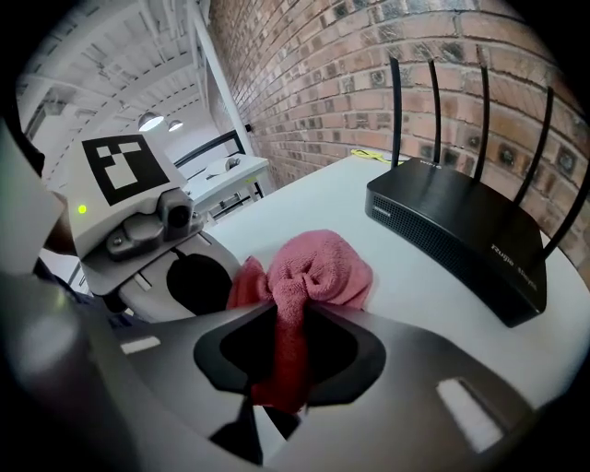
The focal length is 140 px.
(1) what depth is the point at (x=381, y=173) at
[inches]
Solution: It's about 10.3in away.
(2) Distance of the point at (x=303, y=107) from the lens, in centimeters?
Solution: The depth is 51.2cm.
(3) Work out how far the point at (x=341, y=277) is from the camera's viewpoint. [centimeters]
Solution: Roughly 10.5cm.
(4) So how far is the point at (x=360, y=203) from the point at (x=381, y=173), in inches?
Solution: Around 4.9in, point to point.
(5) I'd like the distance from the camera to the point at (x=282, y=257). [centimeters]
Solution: That's 11.3cm.
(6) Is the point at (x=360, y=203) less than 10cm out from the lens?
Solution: No
